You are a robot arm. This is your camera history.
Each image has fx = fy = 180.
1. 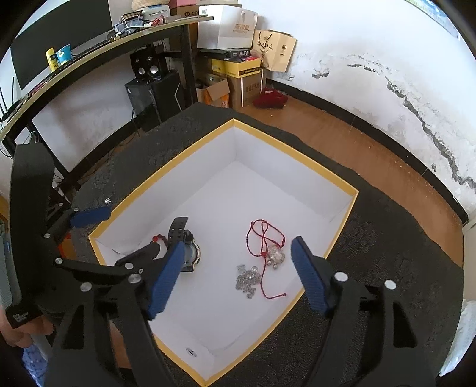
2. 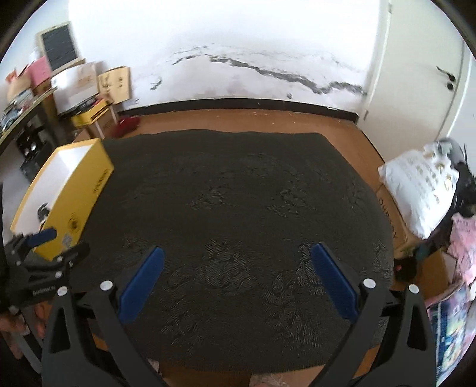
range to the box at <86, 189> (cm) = 31
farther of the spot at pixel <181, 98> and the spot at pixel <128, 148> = spot at pixel <181, 98>
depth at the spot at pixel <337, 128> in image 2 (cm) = 141
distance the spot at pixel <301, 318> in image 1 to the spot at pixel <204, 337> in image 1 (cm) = 15
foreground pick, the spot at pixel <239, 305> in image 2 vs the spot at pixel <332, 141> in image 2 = spot at pixel <239, 305> in image 2
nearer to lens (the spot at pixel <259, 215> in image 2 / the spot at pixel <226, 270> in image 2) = spot at pixel <226, 270> in image 2
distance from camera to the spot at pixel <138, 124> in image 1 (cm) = 115
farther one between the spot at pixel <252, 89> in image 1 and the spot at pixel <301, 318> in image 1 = spot at pixel <252, 89> in image 1
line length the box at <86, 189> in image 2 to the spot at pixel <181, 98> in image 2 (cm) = 145
